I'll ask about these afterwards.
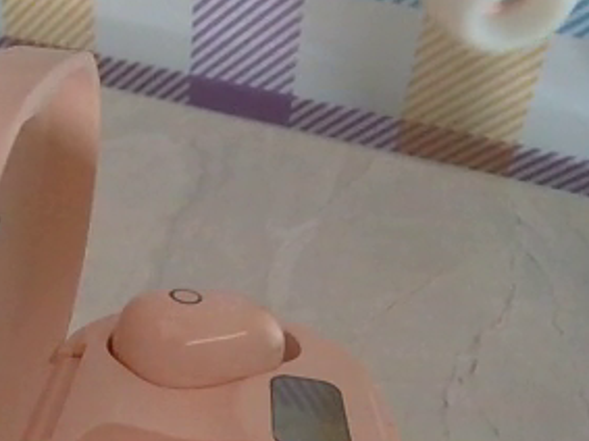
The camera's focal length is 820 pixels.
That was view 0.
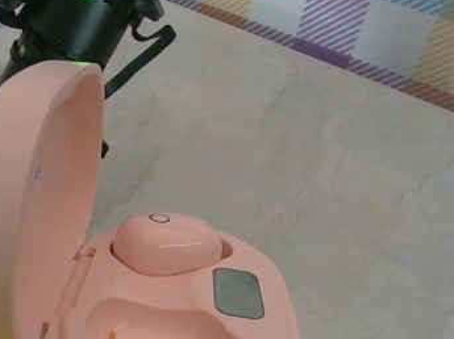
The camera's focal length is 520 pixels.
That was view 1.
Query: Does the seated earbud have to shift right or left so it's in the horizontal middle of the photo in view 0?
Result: right
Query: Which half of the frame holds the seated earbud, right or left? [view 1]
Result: left
